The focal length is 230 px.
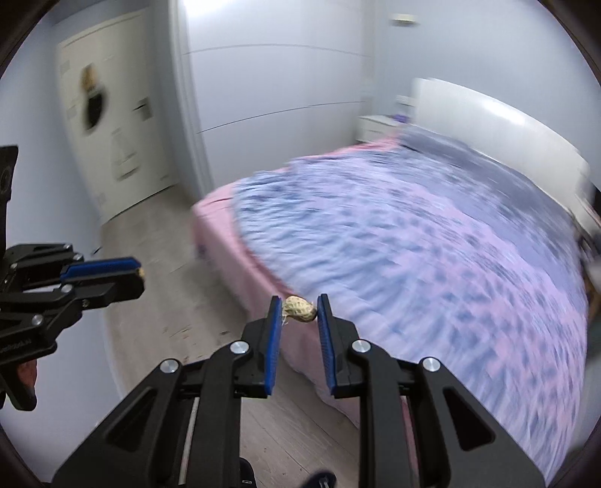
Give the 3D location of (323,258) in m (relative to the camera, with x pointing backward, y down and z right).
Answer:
(-0.606, 0.035, 0.072)

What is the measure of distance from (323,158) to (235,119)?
2.233 feet

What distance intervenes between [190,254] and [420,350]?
132.7cm

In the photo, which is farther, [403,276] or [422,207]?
[422,207]

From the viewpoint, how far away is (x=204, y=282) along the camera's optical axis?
1.16m

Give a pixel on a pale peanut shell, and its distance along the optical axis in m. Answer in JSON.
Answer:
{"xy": [299, 309], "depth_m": 0.124}

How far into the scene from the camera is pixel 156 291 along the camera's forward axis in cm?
110.4

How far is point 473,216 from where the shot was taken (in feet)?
2.56

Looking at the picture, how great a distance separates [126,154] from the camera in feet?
5.07

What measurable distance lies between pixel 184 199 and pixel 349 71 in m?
1.94

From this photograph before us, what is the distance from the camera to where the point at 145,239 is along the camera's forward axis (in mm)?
1449

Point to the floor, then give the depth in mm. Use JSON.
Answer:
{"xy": [157, 270], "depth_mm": 1220}

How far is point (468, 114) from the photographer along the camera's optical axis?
1239 millimetres

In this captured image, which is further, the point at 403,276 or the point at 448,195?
the point at 448,195

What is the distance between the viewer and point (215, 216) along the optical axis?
2.639 feet

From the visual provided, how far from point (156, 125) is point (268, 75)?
1.20m

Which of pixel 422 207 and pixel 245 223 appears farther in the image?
pixel 422 207

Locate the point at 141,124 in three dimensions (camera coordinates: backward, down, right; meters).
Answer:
(-1.505, -1.117, -1.432)

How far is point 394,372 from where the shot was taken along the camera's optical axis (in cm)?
6.5
